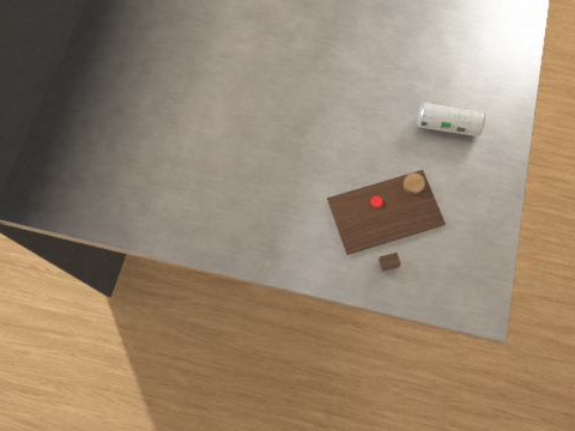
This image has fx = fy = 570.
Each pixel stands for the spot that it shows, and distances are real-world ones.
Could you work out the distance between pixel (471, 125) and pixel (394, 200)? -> approx. 22.9cm
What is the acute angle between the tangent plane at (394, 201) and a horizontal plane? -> approx. 0 degrees
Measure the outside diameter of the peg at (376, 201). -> approx. 2.3cm
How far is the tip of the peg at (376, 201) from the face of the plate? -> approx. 0.6cm
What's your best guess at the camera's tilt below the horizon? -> approx. 71 degrees
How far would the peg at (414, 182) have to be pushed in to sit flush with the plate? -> approx. 1.4cm
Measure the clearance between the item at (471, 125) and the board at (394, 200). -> approx. 9.3cm
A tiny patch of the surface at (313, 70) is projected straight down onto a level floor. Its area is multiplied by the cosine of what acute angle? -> approx. 0 degrees
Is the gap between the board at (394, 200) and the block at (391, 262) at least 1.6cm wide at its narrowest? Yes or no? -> yes
